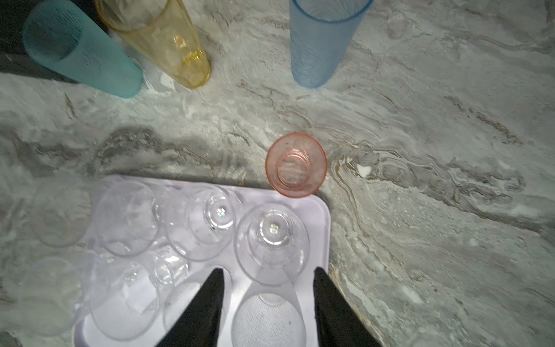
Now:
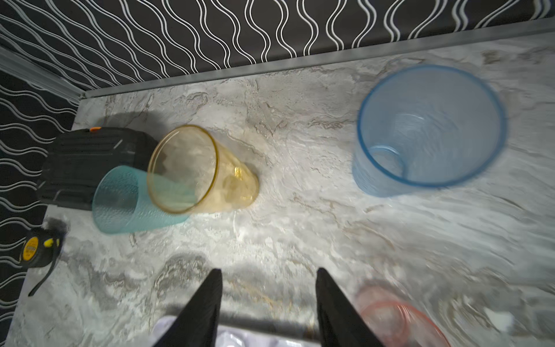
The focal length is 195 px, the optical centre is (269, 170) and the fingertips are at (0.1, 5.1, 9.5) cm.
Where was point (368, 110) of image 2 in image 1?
out of view
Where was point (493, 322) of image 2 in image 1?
[359, 172]
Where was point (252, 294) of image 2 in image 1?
[196, 160]
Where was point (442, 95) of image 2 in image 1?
out of view
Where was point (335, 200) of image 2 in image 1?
[275, 89]
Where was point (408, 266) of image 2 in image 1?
[317, 139]
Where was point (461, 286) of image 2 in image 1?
[347, 152]
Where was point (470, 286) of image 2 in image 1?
[352, 151]
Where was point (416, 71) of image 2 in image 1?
out of view
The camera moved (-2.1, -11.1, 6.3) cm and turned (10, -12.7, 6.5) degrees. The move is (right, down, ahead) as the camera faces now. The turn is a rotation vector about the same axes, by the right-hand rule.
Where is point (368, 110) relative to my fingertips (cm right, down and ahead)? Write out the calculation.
Same point in image 1: out of view, so can't triangulate
Depth ≈ 15.1 cm
Right of the camera ≈ 7.7 cm
Down from the camera ≈ -4.3 cm
Offset = (right, down, depth) - fingertips = (7.7, -4.3, 15.1) - (0.1, 5.1, 9.5) = (7.6, -9.4, 5.6) cm
Between the fingers? no
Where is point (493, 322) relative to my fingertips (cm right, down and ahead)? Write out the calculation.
Same point in image 1: (359, 172)
Lens distortion: small, but non-square pixels can throw off triangulation
Depth ≈ 19.6 cm
Right of the camera ≈ 22.6 cm
Down from the camera ≈ 14.3 cm
Offset = (right, down, depth) - fingertips = (22.6, 14.3, 19.6) - (0.1, 5.1, 9.5) = (22.5, 9.2, 10.1) cm
Between the fingers? no
